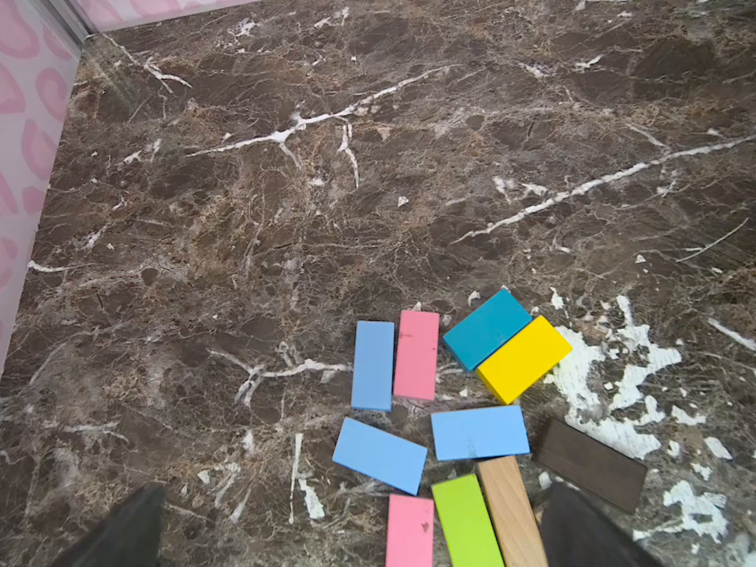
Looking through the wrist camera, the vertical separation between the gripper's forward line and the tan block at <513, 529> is 15.2 centimeters down.
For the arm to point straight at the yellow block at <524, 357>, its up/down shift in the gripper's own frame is 8.5 centimeters down.
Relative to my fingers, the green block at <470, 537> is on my right.
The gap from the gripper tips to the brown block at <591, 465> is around 22.7 centimeters.
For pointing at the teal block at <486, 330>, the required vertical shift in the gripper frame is down.
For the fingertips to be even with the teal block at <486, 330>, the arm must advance 18.4 centimeters.
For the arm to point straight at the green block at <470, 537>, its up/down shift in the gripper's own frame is 15.8 centimeters down.
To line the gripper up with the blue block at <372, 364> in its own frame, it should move 1.5 centimeters right and 9.8 centimeters down.
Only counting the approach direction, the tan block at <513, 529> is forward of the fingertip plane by 9.4 centimeters.
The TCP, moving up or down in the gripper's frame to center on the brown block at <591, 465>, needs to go 12.4 centimeters down.
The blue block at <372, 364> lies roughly 20.2 centimeters from the fingertips.
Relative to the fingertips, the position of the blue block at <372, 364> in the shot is higher.
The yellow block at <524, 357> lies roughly 22.3 centimeters from the fingertips.
